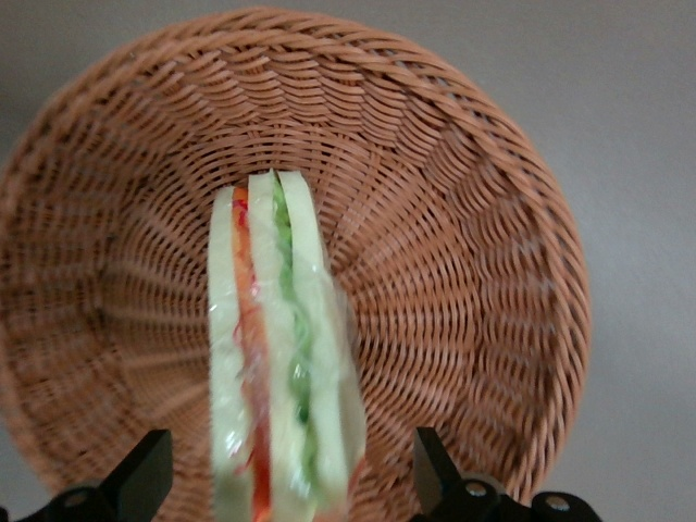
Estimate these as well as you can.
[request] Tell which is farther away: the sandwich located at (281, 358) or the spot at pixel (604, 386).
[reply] the spot at pixel (604, 386)
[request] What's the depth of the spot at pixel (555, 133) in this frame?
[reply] 226 mm
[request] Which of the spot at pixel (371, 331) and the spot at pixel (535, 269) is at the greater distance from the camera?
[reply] the spot at pixel (371, 331)
